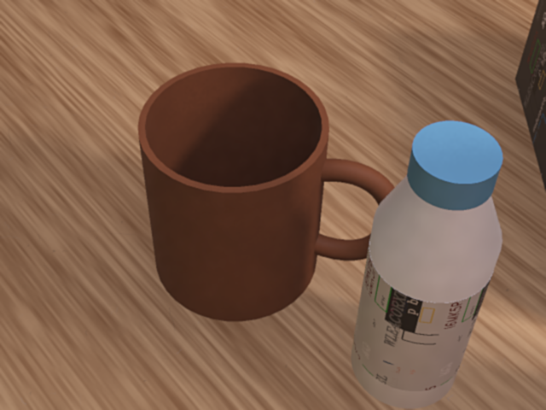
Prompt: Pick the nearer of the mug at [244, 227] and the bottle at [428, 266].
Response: bottle

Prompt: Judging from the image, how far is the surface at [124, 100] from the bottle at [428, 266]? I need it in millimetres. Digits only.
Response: 259

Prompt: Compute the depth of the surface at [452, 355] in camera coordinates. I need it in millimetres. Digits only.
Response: 337

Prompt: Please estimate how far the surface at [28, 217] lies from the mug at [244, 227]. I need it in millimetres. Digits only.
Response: 145

